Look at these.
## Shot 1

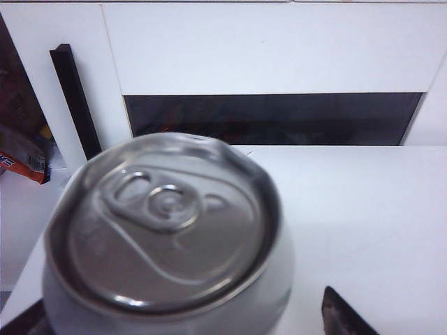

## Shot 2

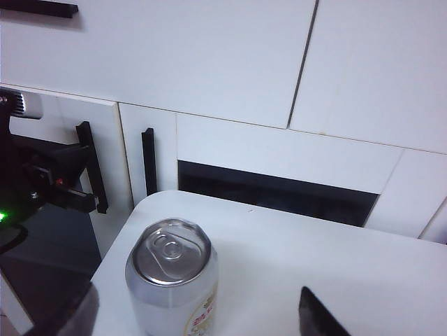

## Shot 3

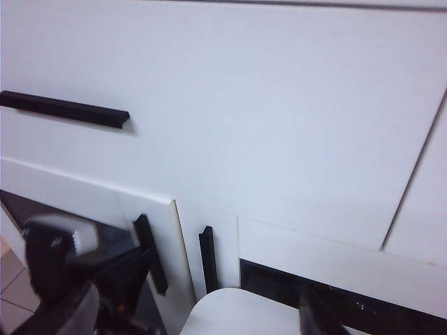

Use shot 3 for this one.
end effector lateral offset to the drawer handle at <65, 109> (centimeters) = left: 14.0
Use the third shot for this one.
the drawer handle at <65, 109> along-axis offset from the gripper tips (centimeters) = 20.6
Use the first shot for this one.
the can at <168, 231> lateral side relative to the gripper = left
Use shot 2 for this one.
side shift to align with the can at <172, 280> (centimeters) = left: 2.6
